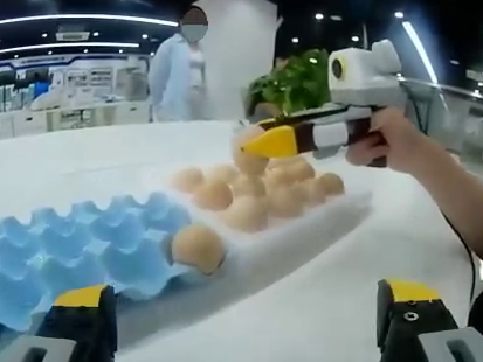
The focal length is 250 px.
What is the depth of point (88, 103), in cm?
256.9
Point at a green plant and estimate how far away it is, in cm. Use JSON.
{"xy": [295, 88], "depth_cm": 75.3}
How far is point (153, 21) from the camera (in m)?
4.16
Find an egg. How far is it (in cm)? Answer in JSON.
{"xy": [197, 243], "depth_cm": 16.3}
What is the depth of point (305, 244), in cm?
23.3
